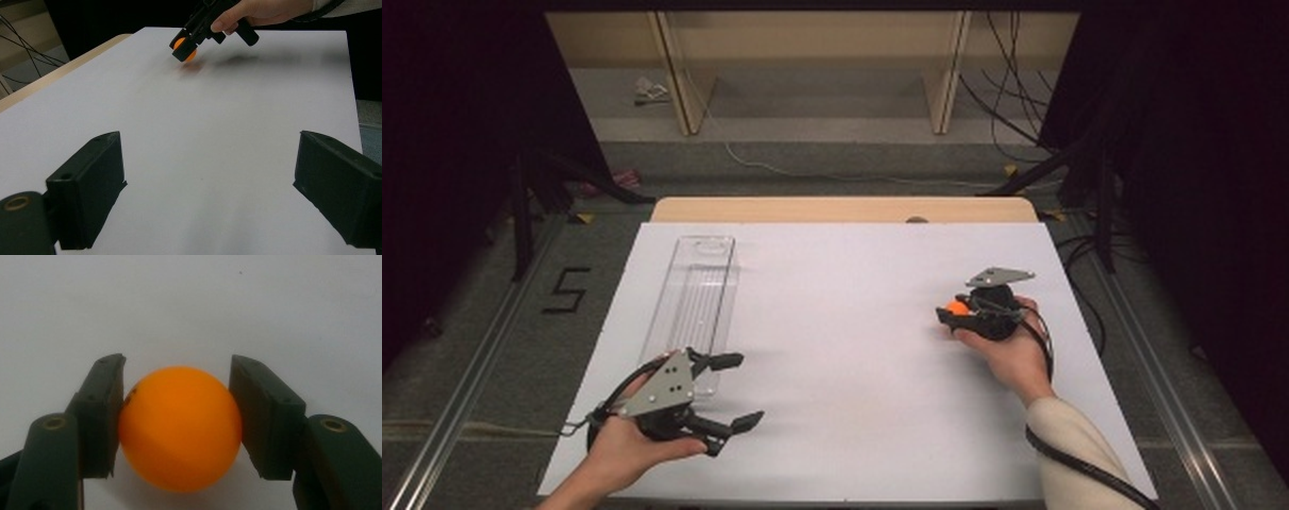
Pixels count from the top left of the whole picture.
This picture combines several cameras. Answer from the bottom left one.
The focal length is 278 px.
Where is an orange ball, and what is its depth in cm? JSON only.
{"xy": [178, 428], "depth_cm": 7.5}
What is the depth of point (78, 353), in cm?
15.5
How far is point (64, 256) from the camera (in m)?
0.197
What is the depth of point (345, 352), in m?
0.154
